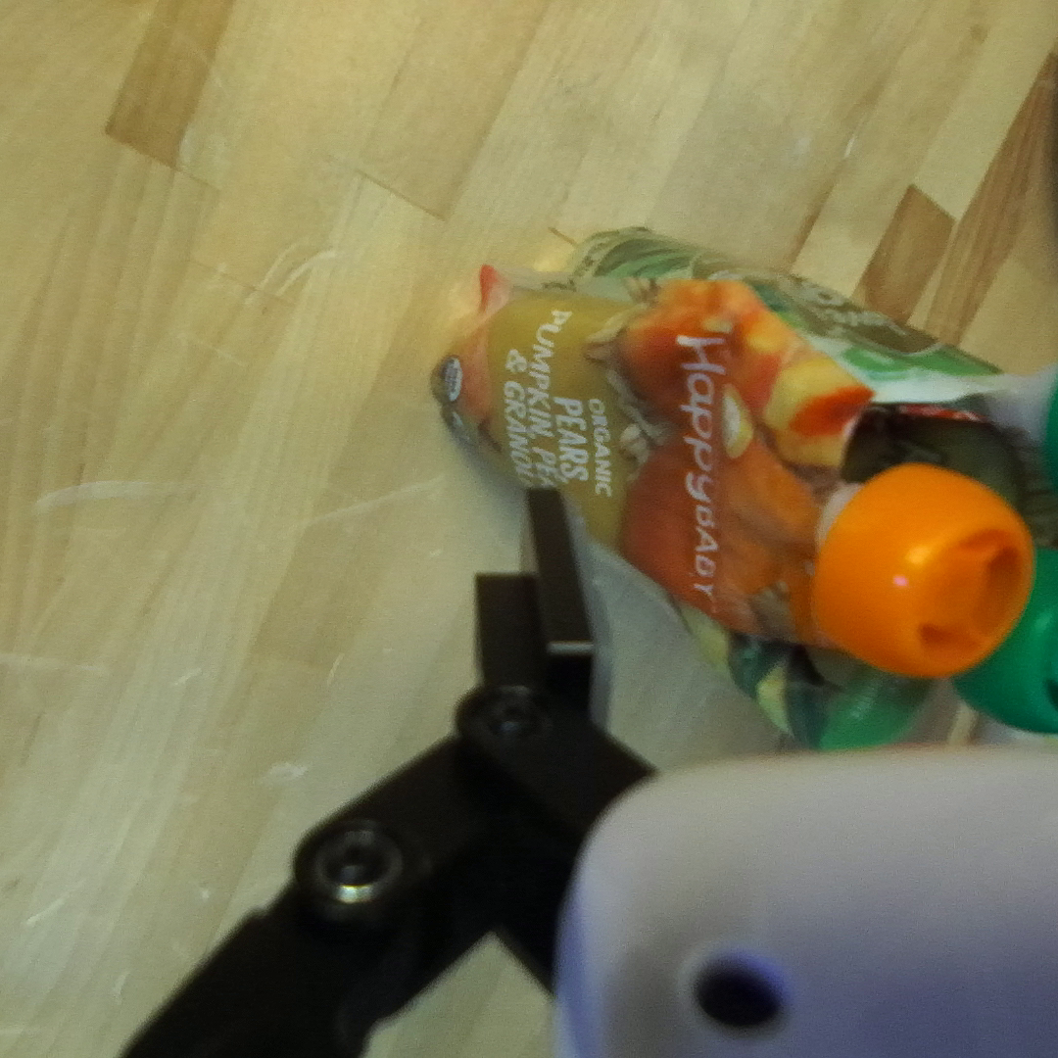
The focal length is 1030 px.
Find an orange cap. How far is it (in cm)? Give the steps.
Pixel: (929, 553)
Edges: (829, 526), (1017, 619)
Span in pixels = √((1017 − 829)² + (619 − 526)²) = 210 px
Physical span ≈ 3.3 cm
Depth = focal length × physical span ÷ span in pixels = 1030 × 3.3 ÷ 210 = 16.2 cm
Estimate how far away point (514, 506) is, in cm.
30.8
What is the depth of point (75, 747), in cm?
27.5
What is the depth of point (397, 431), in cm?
28.4
